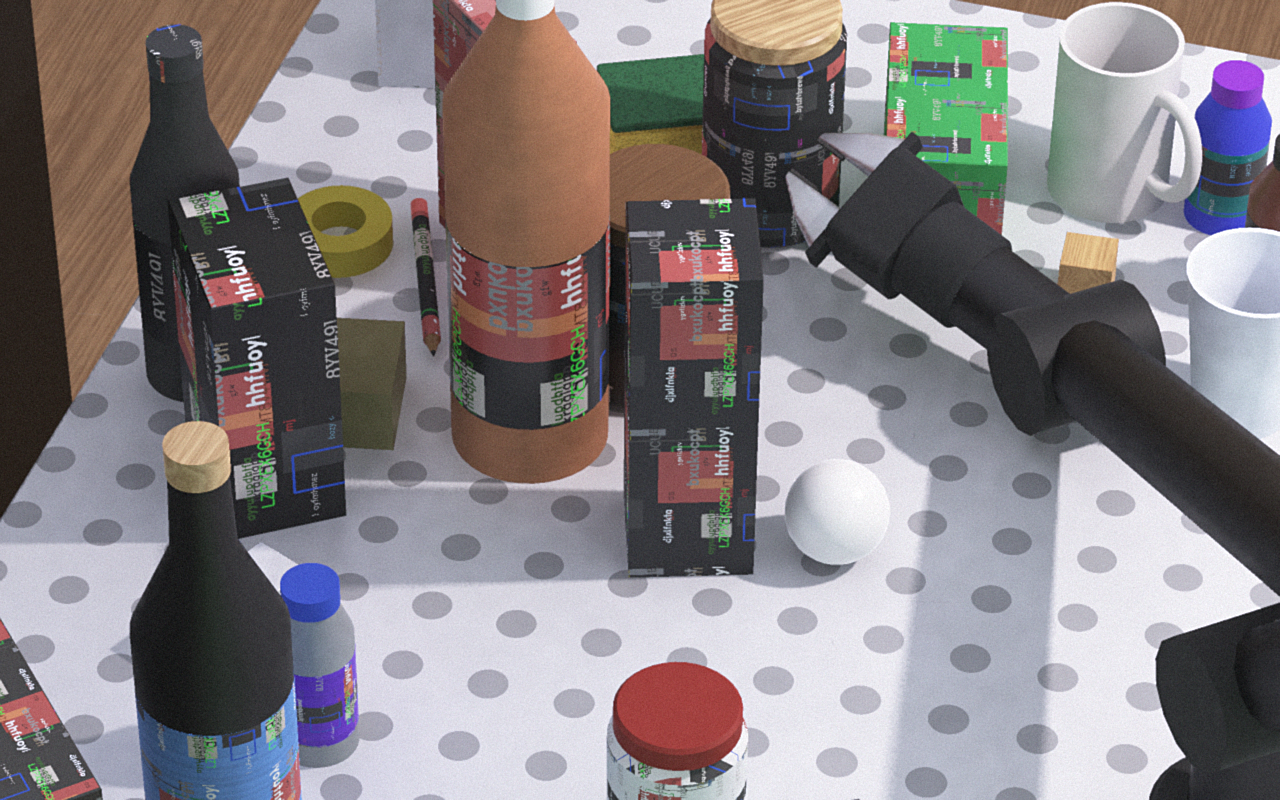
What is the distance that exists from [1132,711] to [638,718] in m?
0.320

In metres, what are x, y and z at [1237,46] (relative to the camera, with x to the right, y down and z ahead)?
(0.565, -0.334, 4.127)

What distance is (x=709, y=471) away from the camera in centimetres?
230.4

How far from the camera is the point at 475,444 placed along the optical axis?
2406mm

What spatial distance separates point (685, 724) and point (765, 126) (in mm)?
519

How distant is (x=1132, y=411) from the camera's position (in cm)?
225.9

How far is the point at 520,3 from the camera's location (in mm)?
2230

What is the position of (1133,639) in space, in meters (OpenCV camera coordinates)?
(0.263, 0.127, 2.321)

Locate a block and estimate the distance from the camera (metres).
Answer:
(371, 381), 2.411 metres

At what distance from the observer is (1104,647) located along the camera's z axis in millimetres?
2316

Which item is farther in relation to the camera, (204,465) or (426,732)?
(426,732)

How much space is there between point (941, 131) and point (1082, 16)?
117 mm

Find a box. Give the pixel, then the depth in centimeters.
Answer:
(261, 350), 229.2 centimeters

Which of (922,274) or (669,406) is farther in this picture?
(922,274)

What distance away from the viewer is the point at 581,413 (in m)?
2.390

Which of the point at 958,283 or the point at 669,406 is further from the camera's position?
the point at 958,283

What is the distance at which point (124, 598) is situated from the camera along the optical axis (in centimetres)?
233.9

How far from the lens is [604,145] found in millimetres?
2291

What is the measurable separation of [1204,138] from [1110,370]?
0.278 m
